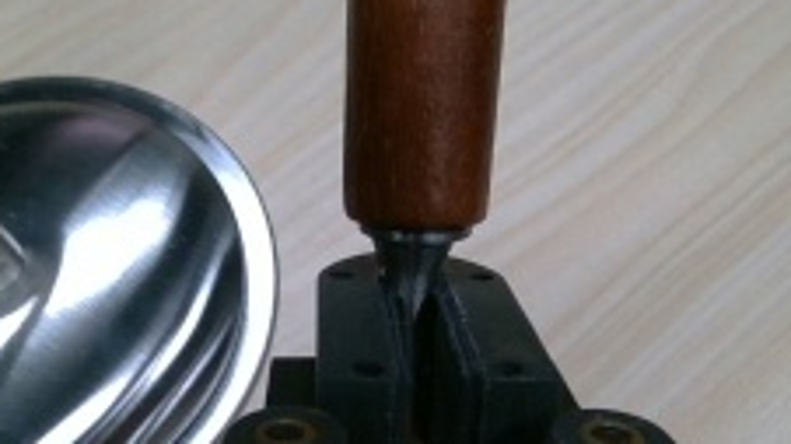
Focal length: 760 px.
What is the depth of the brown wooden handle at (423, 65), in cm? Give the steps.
Physical span ≈ 1.8 cm
Edge pixels: (347, 63), (497, 68)
Span in the image = sqrt((497 - 347)^2 + (68 - 63)^2) = 150 px
Depth = focal length * physical span / span in the image = 760 * 1.8 / 150 = 9.1 cm
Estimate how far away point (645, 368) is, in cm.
21.3
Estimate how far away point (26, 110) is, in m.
0.235
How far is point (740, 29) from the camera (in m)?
0.256
